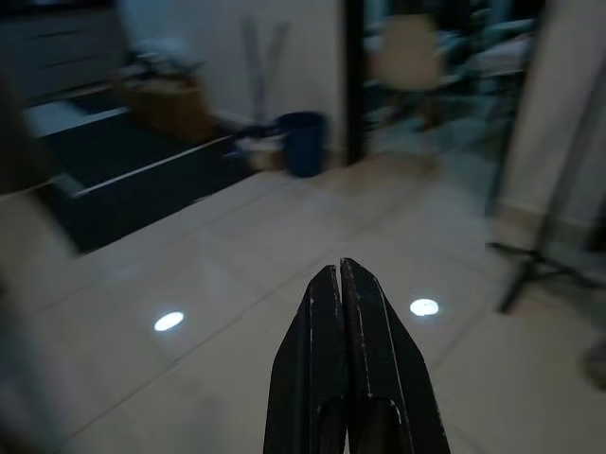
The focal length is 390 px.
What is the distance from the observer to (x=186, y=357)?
1.073 metres

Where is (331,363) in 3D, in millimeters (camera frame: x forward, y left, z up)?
(72, -5, -26)

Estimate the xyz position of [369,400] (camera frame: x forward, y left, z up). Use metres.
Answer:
(0.067, -0.011, -0.030)

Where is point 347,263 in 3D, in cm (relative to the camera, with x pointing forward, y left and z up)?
(10.0, -1.1, -1.0)

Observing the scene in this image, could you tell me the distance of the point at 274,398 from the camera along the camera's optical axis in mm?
75

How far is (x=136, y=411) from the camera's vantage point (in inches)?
37.86

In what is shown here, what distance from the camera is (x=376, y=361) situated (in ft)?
0.233

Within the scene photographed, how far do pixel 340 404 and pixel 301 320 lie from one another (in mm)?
21

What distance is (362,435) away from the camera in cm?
6.9

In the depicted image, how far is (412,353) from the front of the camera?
0.077m

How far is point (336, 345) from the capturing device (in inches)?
2.96

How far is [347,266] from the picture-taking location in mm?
99

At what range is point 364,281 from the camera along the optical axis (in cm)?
9.3
